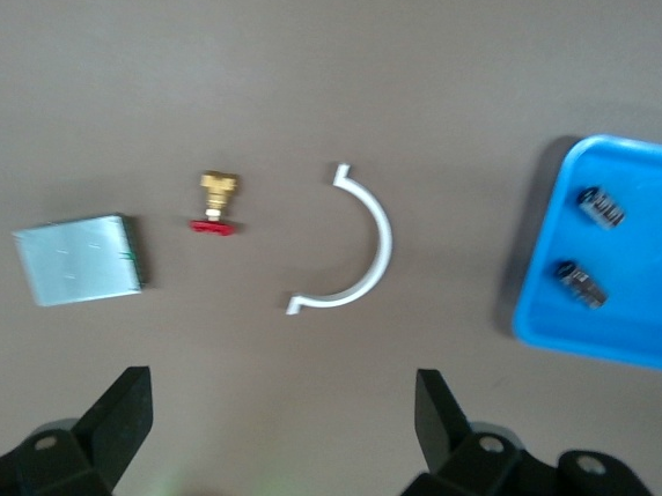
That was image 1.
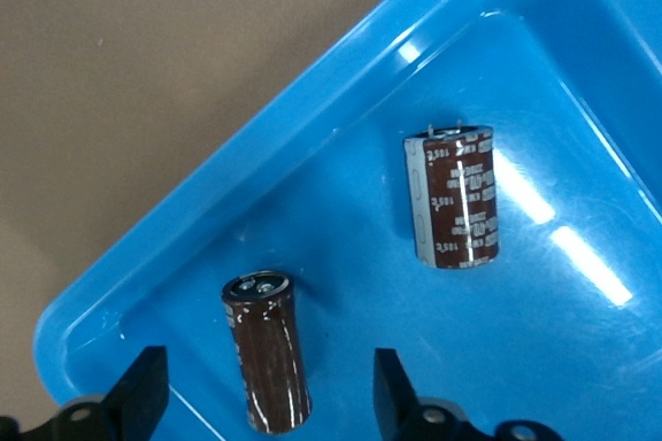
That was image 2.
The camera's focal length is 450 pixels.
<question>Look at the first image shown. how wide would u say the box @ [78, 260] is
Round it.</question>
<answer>Just about 14 cm.</answer>
